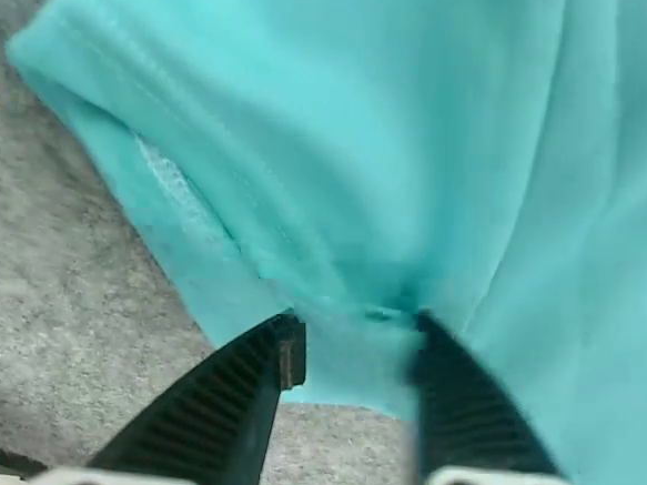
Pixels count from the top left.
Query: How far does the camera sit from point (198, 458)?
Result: 8.3 centimeters.
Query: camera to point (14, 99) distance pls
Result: 11.7 centimeters.
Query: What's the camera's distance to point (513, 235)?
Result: 11.9 centimeters.
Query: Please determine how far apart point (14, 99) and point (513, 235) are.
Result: 12.0 centimeters.
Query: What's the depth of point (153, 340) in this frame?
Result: 15.7 centimeters.
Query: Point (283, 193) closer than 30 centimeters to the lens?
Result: Yes.
